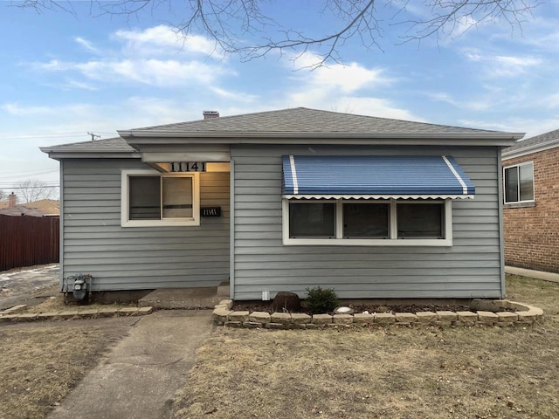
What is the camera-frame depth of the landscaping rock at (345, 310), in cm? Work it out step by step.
Opposite edges: (333, 311), (354, 311)
Physical span across the view ≈ 32.4 cm
Apparent span = 354 − 333 = 21 px
Focal length ≈ 350 px
Depth = focal length × physical span ÷ apparent span = 350 × 32.4 ÷ 21 = 540.0 cm
